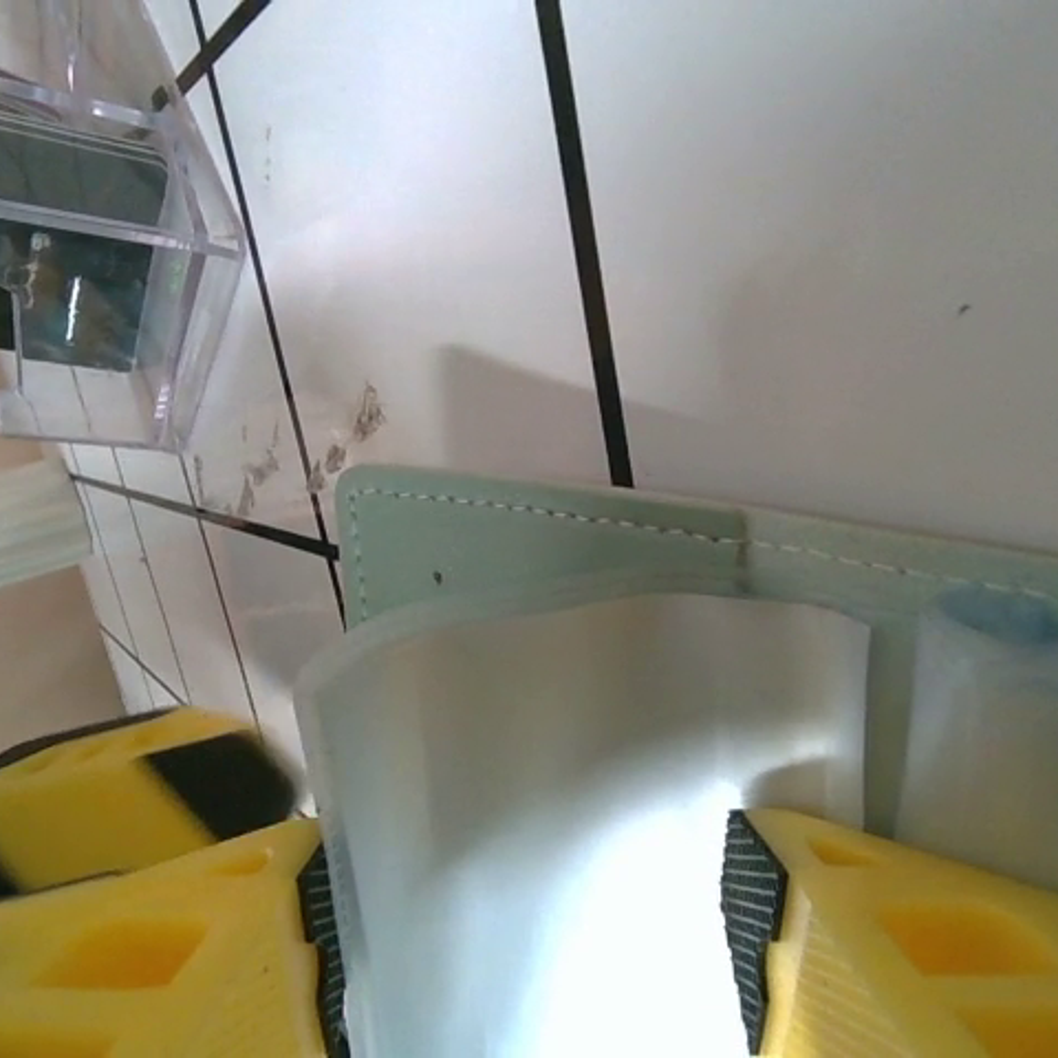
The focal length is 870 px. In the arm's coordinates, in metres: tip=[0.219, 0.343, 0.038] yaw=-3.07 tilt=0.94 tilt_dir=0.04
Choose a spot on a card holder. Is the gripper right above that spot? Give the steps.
Card holder: pixel (545, 541)
Where the gripper would land: (668, 786)
Gap right in the image ≈ -0.025 m
Gap up in the image ≈ 0.023 m
Image right, in the arm's axes = (cos(yaw), sin(yaw)) = (cos(-3.07), sin(-3.07)) = (-0.997, -0.072)
Image up, in the arm's axes = (-sin(yaw), cos(yaw)) = (0.072, -0.997)
Move = gap right × image right + gap up × image up = -0.025 × (-0.997, -0.072) + 0.023 × (0.072, -0.997) = (0.027, -0.021) m
Target = tip + move = (0.219, 0.343) + (0.027, -0.021) = (0.246, 0.322) m
Length of the move = √(0.027² + (-0.021)²) = 0.034 m
Lined up (within 0.02 m)? 0.034 ≥ 0.02, so no
